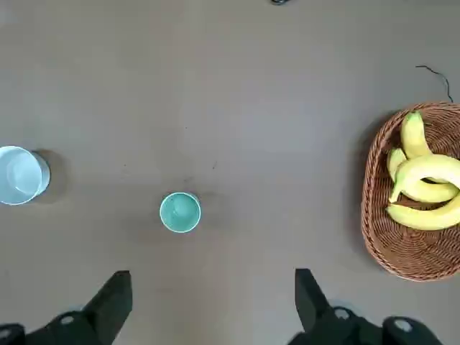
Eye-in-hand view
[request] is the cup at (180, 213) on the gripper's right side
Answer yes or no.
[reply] no
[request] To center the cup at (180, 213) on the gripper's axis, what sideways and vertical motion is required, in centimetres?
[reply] left by 10.0, then down by 7.7
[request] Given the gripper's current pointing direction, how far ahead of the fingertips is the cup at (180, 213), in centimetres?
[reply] 42.2
